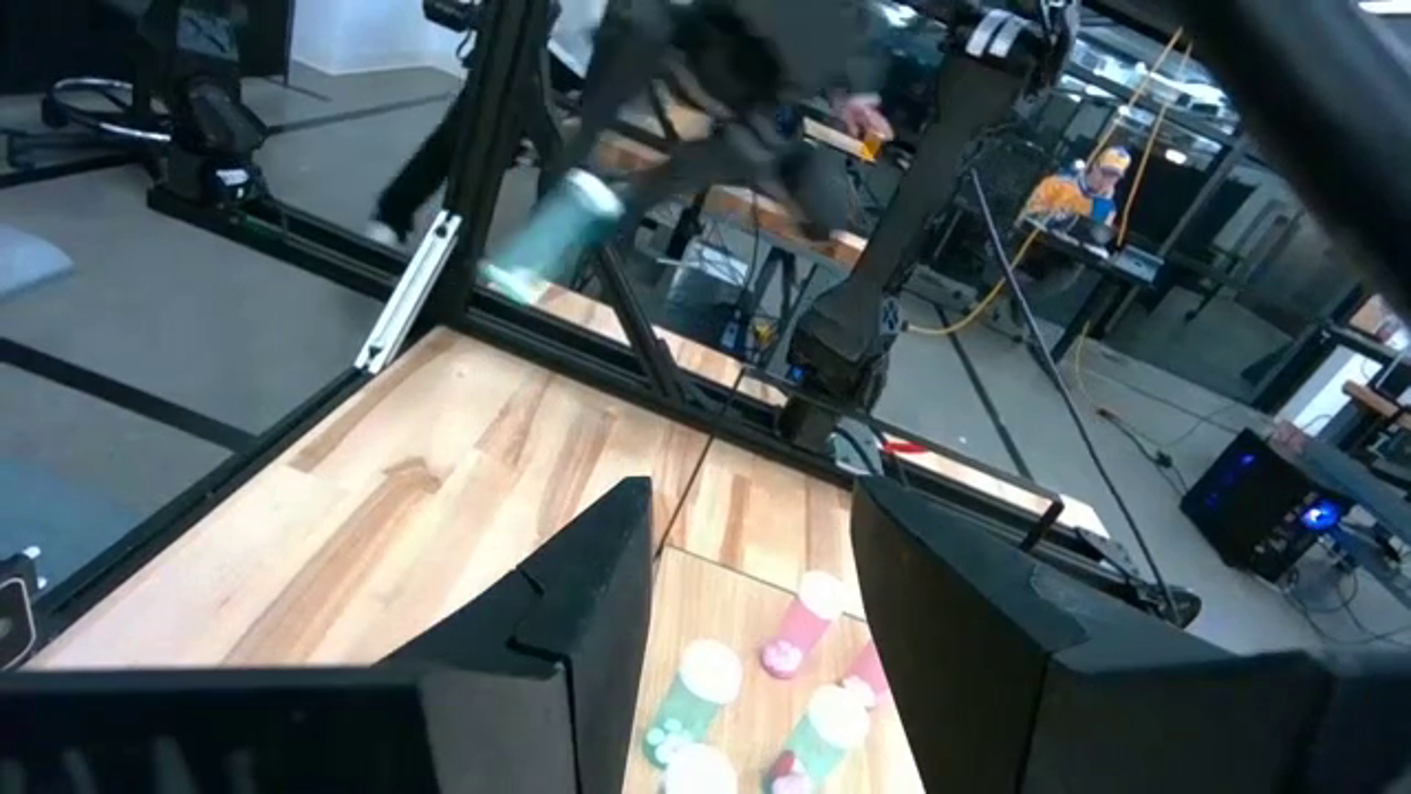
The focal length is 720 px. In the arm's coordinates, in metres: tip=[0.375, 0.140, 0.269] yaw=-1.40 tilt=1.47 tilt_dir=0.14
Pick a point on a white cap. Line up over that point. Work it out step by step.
White cap: at (693, 759)
Spot straight below the gripper: below the picture
Offset right in the picture ≈ 0.048 m
Offset up in the picture ≈ 0.087 m
Picture right, in the arm's axes = (cos(yaw), sin(yaw)) = (cos(-1.40), sin(-1.40)) = (0.170, -0.985)
Picture up, in the arm's axes = (-sin(yaw), cos(yaw)) = (0.985, 0.170)
Move = offset right * picture right + offset up * picture up = 0.048 * (0.170, -0.985) + 0.087 * (0.985, 0.170) = (0.094, -0.032) m
New position = tip + move = (0.375, 0.140) + (0.094, -0.032) = (0.469, 0.108) m
Length of the move = sqrt(0.094^2 + (-0.032)^2) = 0.099 m
Already lined up (within 0.02 m)? 0.099 >= 0.02, so no
